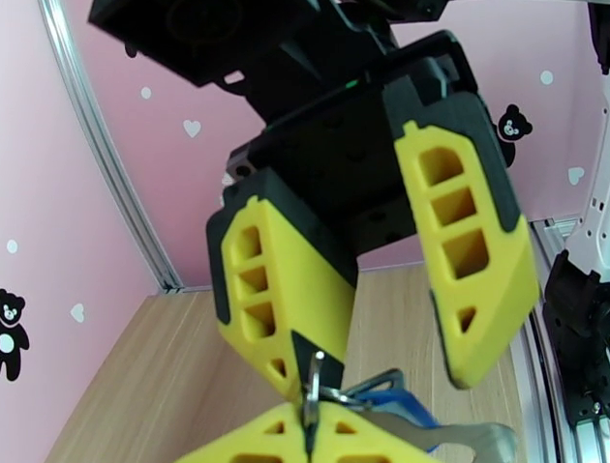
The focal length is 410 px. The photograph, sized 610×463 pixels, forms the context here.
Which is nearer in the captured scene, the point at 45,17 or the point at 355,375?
the point at 355,375

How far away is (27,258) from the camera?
0.574m

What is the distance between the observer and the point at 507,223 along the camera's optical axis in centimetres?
8.5

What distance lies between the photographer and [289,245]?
0.407ft

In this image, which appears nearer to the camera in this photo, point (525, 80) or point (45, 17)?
point (525, 80)

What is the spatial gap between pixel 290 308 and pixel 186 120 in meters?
0.679

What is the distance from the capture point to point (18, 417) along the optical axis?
472mm

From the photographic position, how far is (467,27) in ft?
1.696

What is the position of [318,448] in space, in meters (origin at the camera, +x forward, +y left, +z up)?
(0.071, -0.002, -0.042)

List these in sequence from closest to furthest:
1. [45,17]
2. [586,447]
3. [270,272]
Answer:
[270,272]
[586,447]
[45,17]

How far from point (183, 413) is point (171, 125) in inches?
20.12

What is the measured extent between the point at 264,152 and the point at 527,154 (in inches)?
23.86

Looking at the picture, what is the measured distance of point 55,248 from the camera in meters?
0.640

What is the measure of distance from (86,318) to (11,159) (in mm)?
333

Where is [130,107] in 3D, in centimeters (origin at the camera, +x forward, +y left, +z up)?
(72.4, 34.7, 24.3)

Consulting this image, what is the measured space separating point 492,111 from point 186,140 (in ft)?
1.794

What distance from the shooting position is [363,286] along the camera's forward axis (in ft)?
2.162

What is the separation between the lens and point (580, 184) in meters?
0.594

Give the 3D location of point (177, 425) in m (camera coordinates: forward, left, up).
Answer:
(0.509, 0.182, -0.278)

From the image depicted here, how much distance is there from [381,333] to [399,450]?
504mm

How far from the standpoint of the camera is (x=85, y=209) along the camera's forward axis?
72.8 centimetres

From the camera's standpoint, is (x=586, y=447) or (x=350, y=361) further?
(x=350, y=361)

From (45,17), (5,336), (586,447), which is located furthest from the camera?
(45,17)
